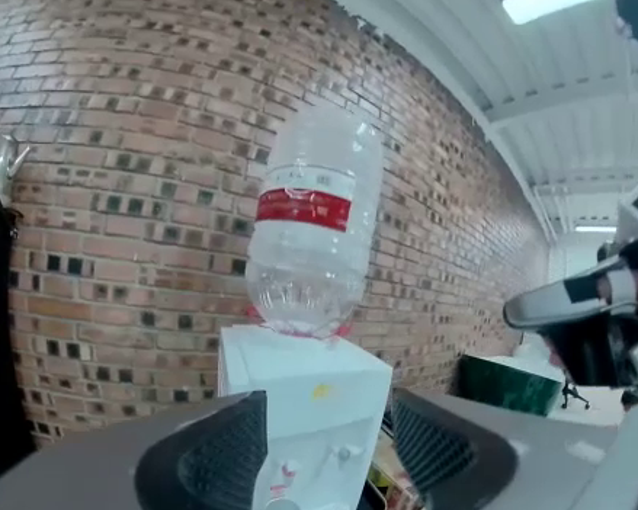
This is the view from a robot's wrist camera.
Input: For this image, determine the depth of the dispenser at pixel x=311, y=400. Use inches. Answer in a sentence.
Output: The image puts the dispenser at pixel x=311, y=400 at a depth of 11 in.
Input: The spot at x=178, y=345 or the spot at x=278, y=353, farther from camera? Answer in a sentence.
Output: Of the spot at x=178, y=345 and the spot at x=278, y=353, the one farther from the camera is the spot at x=178, y=345.
Input: Is the spot at x=486, y=154 in excess of 100 in from the lens? Reply YES or NO.
Output: NO
Input: Which is closer to where the photo was taken from, the spot at x=468, y=305 or the spot at x=185, y=329? Answer in a sentence.
Output: For the spot at x=468, y=305 versus the spot at x=185, y=329, closer to the camera is the spot at x=185, y=329.
